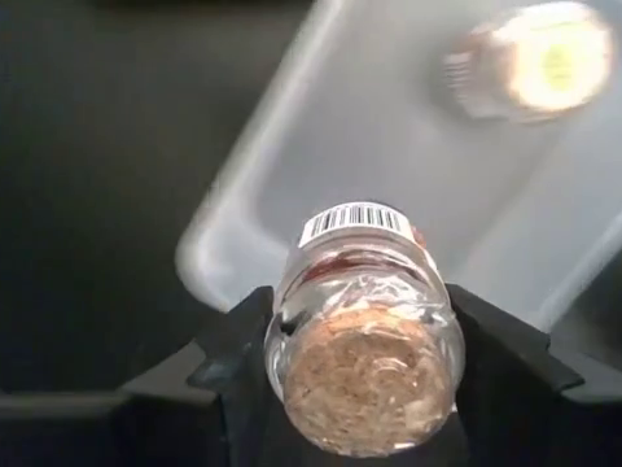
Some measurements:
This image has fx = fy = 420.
Input: Need depth of the surface at (600, 177) from the camera. No need to be exact.
Output: Around 20 centimeters.
Input: How far is the surface at (521, 31) away from the surface at (338, 443)? No need to be exact.
Output: 14 centimeters or so.
Input: Camera-wise, the surface at (450, 400) or the surface at (521, 31), which is closer?
Output: It's the surface at (450, 400).
Input: Estimate, in the real 3D scene, the distance from the surface at (349, 40) to the surface at (555, 361). No need to be exact.
Output: Roughly 17 centimeters.
Input: Tell me if the surface at (349, 40) is beyond 10 centimeters from the camera. Reply YES or NO.
Output: YES
Input: Has the surface at (338, 443) got more than 4 centimeters of space between it and the camera? Reply YES or NO.
Output: YES
Input: distance camera the surface at (555, 361)
No need to be exact.
Output: Roughly 6 centimeters from the viewpoint.
